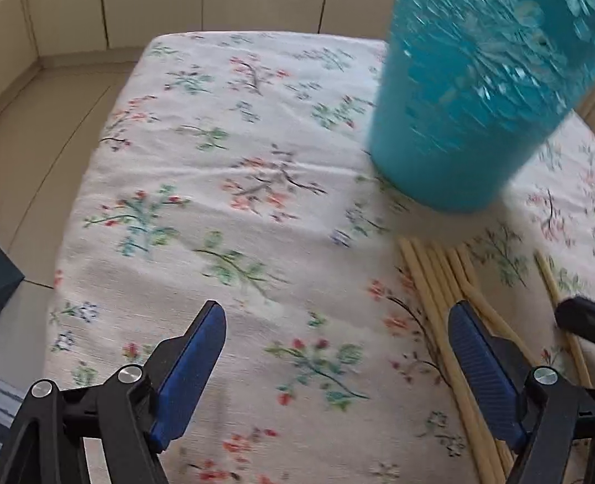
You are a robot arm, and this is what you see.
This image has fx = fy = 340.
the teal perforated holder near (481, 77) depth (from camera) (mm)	114
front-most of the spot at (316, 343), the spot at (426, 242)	spot at (316, 343)
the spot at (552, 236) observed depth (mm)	190
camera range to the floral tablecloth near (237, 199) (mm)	180
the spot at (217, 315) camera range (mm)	115
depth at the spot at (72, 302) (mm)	133
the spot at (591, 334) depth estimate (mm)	122
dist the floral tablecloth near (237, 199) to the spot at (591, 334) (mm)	204
